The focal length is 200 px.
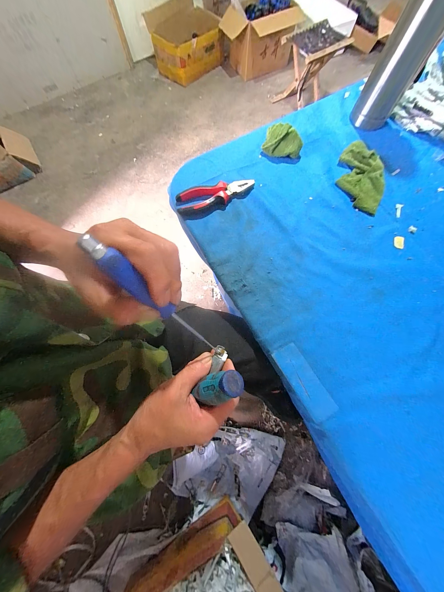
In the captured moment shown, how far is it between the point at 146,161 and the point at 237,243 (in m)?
1.264

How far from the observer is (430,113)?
43.1cm

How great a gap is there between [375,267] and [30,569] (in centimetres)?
58.8

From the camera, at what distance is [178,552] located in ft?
2.014

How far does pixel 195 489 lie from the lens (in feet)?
2.389

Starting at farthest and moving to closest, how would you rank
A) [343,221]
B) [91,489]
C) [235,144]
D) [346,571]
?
[346,571] → [235,144] → [343,221] → [91,489]

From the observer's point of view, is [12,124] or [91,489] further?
[12,124]

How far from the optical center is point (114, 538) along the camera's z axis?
0.720m

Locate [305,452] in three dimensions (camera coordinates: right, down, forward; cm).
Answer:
(33.3, 62.4, 78.9)

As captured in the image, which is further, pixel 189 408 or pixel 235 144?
pixel 235 144

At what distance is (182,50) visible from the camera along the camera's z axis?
136.4cm

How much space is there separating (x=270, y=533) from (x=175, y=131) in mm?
2123

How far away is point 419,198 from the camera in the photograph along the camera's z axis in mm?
406

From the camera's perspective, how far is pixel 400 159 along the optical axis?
17.09 inches

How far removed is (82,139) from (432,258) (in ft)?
6.439

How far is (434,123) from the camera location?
43.3 centimetres

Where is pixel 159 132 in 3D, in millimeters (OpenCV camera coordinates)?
(-436, -1149, 1389)

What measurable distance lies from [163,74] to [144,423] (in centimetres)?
228.4

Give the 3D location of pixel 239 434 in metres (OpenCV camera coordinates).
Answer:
(0.071, 0.564, 0.808)

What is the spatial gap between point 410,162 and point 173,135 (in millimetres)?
1432

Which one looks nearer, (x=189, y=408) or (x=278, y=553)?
(x=189, y=408)

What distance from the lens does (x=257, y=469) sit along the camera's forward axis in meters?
0.785

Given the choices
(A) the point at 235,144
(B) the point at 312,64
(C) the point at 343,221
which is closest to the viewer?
(C) the point at 343,221
